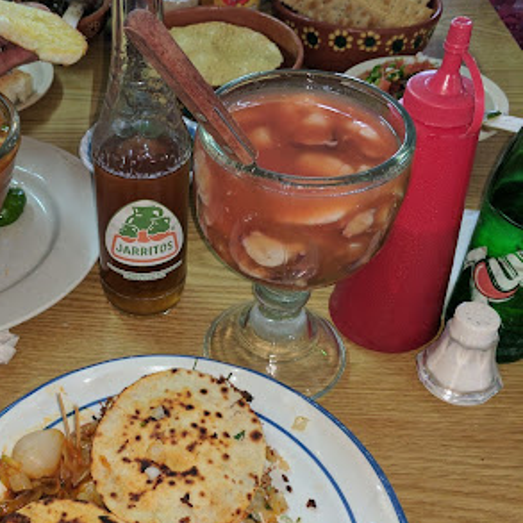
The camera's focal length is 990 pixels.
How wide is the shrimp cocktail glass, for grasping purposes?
11.2cm

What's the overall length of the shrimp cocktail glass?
17.4cm

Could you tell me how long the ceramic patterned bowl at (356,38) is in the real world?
13.6cm

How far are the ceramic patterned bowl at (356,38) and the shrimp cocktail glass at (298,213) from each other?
36.3cm

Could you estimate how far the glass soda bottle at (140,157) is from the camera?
61.7cm

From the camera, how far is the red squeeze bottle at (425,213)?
58.1cm

